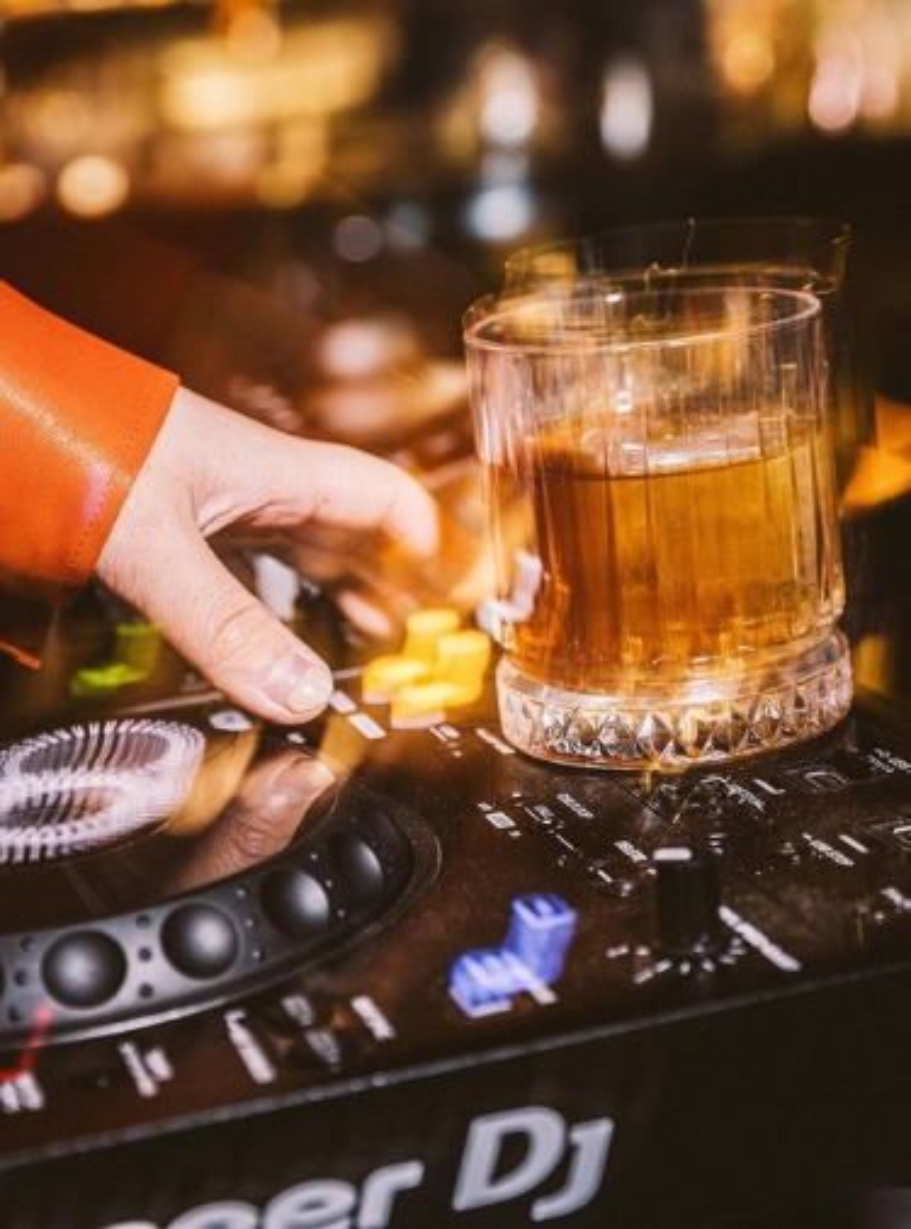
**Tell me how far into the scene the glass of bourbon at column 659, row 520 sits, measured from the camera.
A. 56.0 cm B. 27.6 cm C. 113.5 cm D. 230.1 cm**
A

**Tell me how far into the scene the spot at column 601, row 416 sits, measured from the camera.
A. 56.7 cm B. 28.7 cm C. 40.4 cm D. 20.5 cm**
A

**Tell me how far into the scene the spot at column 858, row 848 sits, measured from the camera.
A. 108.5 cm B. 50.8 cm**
B

